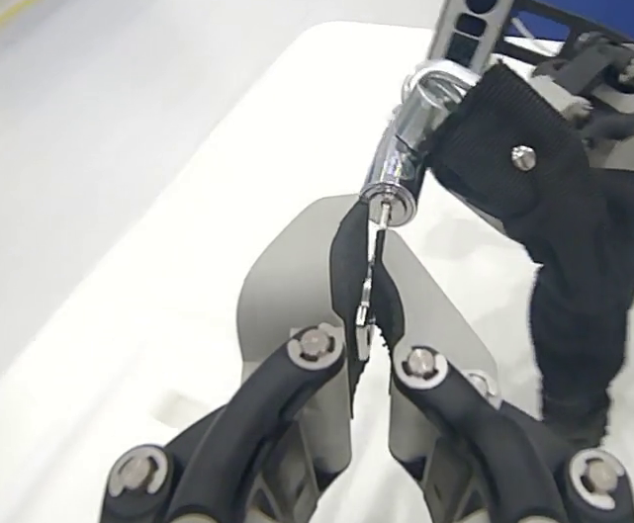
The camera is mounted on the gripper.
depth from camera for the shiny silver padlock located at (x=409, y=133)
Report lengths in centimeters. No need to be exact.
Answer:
Maybe 14 cm.
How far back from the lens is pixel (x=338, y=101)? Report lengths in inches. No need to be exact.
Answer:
Around 22 in.
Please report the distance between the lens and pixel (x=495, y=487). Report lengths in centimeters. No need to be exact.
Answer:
It's roughly 7 cm from the lens.
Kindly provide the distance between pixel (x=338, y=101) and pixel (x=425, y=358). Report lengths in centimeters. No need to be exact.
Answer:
Just about 52 cm.
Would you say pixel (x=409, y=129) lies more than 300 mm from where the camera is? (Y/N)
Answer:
N
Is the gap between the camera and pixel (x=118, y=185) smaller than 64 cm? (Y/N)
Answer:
N
